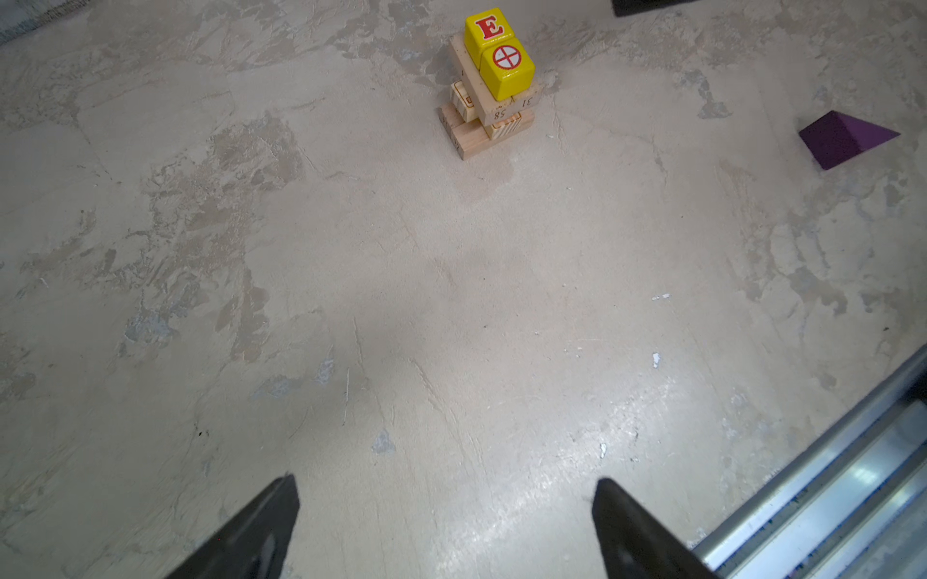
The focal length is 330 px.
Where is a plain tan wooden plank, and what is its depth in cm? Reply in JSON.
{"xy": [468, 135], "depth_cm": 29.4}
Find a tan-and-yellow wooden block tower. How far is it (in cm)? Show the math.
Pixel: (487, 113)
Edges: (451, 96), (530, 57)
Size in the image = √((530 - 451)² + (96 - 57)²) = 88 px
Actual size ≈ 6.7 cm
Depth = focal length × actual size / size in the image = 330 × 6.7 / 88 = 25.1 cm
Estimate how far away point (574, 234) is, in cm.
28.9
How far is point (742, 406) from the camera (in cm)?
25.6
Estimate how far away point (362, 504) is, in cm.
24.1
